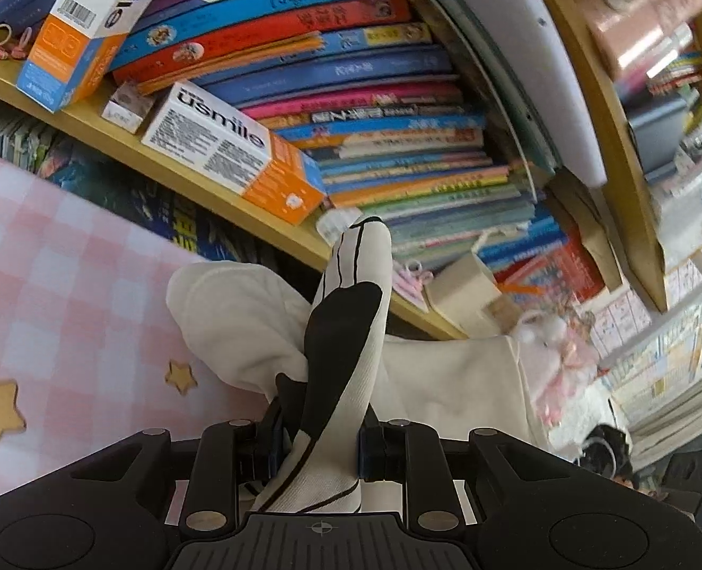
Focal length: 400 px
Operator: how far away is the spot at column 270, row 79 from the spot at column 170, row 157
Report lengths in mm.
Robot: 102 millimeters
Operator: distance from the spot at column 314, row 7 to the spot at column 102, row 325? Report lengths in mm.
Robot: 264 millimeters
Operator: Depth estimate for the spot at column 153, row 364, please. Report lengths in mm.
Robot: 191 millimeters
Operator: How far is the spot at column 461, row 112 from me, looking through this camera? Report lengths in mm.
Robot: 319 millimeters
